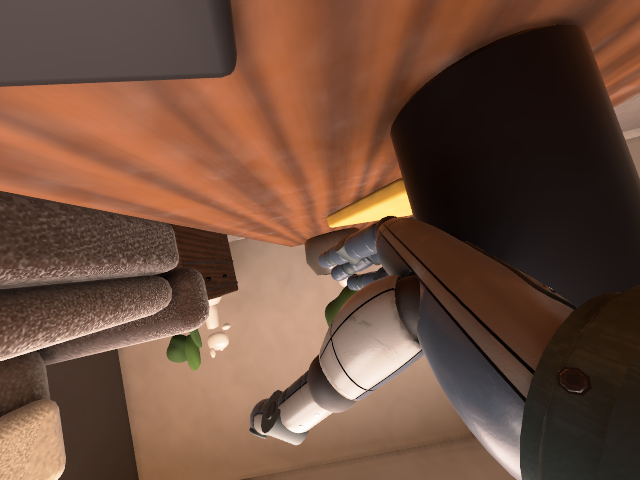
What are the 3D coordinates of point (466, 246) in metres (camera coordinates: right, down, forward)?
(0.051, 0.002, 0.084)

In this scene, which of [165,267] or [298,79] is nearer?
[298,79]

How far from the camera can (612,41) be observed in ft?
0.558

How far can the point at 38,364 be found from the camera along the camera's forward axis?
3.759 feet

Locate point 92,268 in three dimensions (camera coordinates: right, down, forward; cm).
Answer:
(-73.0, 9.1, 78.4)

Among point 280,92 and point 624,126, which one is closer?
point 280,92

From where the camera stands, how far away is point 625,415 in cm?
3.0

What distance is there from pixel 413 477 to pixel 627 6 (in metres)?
3.588

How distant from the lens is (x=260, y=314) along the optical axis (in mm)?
3143

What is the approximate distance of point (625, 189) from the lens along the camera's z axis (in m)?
0.127

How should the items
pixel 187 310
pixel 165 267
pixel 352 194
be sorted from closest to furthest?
pixel 352 194 < pixel 165 267 < pixel 187 310

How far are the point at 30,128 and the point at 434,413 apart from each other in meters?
3.773

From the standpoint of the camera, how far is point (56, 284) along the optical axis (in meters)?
0.754

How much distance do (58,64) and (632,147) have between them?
189.44 inches

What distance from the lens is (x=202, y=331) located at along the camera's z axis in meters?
3.196

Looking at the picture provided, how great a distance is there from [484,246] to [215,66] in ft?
0.541

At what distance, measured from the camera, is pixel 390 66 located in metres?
0.142

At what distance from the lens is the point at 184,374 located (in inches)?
125.15

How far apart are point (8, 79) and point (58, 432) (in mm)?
1691

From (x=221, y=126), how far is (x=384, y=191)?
1.009 ft

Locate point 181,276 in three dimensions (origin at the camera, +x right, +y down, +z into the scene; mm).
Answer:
(-692, 182, 1222)

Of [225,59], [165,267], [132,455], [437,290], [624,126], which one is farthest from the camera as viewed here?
[132,455]
